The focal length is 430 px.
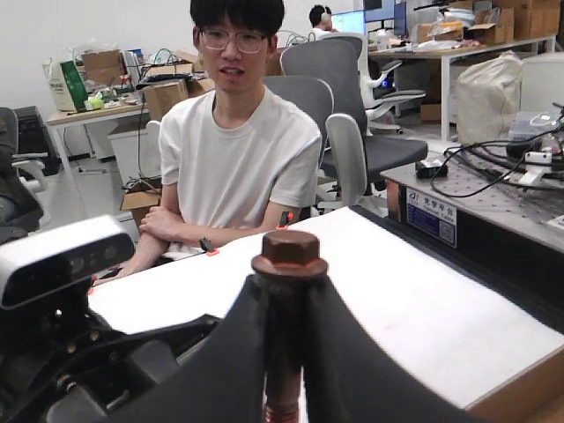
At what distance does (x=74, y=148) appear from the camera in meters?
3.742

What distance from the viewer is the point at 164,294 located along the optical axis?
0.605 metres

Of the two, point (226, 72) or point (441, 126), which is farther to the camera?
point (441, 126)

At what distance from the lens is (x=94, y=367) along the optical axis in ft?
0.689

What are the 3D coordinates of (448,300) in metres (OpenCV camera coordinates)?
(0.185, 0.123, 0.498)

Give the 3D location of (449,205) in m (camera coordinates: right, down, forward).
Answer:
(0.231, 0.018, 0.615)

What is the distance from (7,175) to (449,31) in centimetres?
267.3

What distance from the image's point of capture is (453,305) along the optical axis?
1.603 feet

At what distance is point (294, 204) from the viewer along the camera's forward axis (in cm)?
86.6

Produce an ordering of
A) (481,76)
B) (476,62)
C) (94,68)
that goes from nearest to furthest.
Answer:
(481,76)
(476,62)
(94,68)

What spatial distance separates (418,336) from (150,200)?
192.0 cm

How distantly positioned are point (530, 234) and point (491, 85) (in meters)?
2.151

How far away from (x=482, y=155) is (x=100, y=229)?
636 millimetres

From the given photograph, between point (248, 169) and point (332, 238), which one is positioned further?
point (248, 169)

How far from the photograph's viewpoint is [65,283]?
21.4cm

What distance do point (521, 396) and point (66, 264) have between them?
33.0cm

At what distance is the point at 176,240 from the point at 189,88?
1.547m

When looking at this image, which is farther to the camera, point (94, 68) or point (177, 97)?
point (94, 68)

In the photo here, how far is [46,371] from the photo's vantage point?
0.201 m

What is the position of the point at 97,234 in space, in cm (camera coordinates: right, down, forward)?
(-9.6, 2.1, 22.0)

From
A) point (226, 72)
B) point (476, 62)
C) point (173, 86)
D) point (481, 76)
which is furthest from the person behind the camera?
point (476, 62)

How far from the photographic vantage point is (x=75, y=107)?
274.9 centimetres

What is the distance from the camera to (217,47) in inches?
29.95
